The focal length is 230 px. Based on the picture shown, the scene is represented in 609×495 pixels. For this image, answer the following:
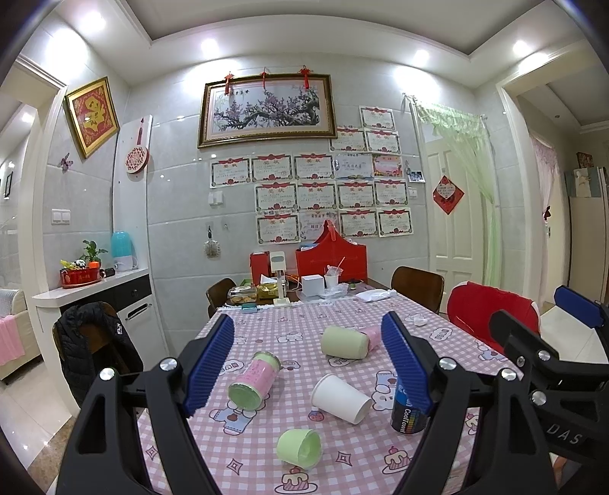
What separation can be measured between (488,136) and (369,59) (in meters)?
1.395

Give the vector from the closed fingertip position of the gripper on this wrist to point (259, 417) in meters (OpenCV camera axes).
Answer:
(-0.084, 0.260, 0.211)

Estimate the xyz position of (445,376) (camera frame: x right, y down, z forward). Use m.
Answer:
(0.050, 0.044, 0.065)

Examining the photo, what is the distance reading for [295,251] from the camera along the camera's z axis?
1.492m

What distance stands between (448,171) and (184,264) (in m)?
2.644

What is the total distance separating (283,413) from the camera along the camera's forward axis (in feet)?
1.168

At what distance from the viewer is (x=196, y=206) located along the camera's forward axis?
1.444 meters

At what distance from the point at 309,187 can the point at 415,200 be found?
796 millimetres

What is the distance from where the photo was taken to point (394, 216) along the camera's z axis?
1.584 metres

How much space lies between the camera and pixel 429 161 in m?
2.250

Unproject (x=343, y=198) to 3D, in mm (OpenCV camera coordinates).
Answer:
(254, -377, 1537)

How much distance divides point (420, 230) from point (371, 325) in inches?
46.19

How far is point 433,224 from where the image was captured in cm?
162.4

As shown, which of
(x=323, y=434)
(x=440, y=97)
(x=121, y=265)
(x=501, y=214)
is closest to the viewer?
(x=323, y=434)

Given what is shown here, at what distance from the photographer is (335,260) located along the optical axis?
1.341 m

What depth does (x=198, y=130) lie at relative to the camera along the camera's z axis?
54.71 inches

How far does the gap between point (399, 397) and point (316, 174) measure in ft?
4.714

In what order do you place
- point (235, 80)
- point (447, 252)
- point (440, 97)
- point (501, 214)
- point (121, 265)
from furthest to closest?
point (447, 252) → point (501, 214) → point (440, 97) → point (235, 80) → point (121, 265)

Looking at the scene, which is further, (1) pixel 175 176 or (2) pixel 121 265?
(1) pixel 175 176

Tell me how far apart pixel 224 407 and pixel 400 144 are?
1848 mm

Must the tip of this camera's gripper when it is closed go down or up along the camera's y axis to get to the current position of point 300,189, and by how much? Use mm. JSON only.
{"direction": "up", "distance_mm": 463}

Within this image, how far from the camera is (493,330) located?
0.096 meters

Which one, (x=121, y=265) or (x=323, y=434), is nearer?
(x=323, y=434)

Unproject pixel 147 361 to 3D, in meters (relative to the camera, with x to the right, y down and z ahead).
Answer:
(-1.066, 0.722, 1.186)

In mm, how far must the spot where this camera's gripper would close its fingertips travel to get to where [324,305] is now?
861

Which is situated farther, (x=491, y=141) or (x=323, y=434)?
(x=491, y=141)

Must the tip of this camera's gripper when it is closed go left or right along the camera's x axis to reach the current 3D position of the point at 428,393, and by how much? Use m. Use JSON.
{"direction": "right", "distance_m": 0.044}
